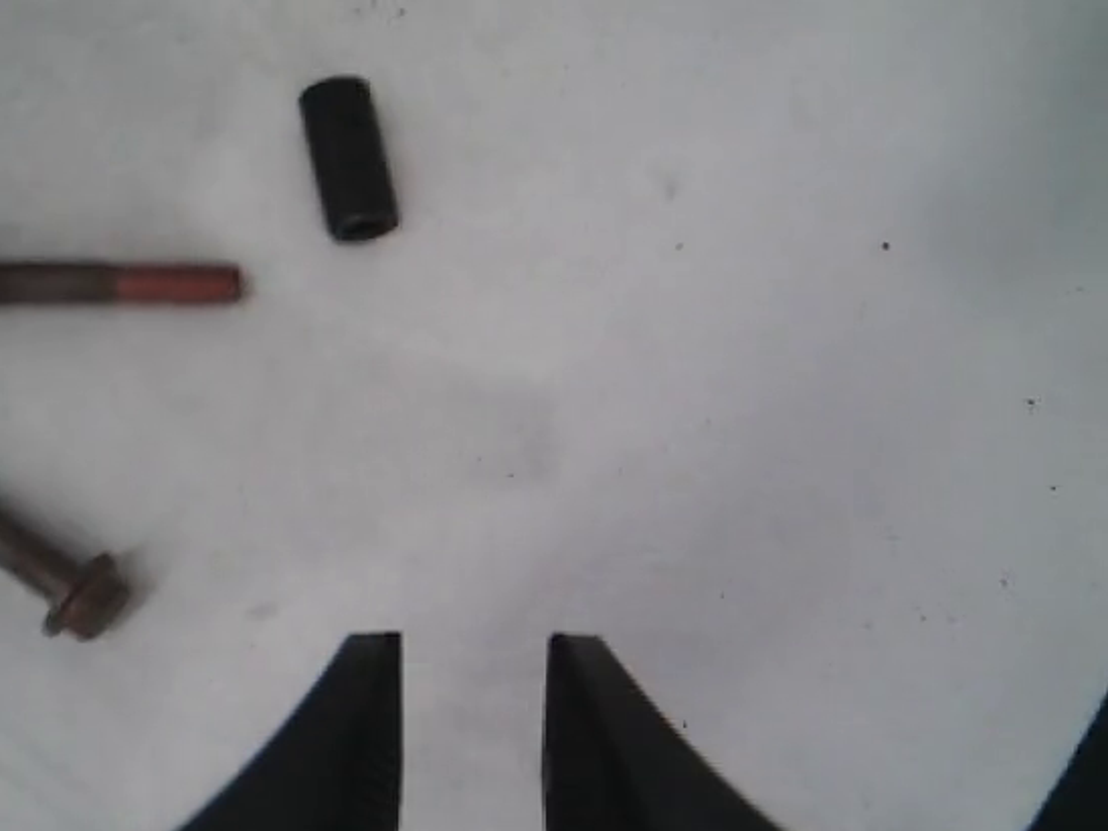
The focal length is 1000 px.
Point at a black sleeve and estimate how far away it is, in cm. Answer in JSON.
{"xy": [350, 158], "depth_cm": 24.9}
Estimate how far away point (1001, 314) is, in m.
0.283
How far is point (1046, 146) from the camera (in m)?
0.295
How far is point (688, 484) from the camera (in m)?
0.262
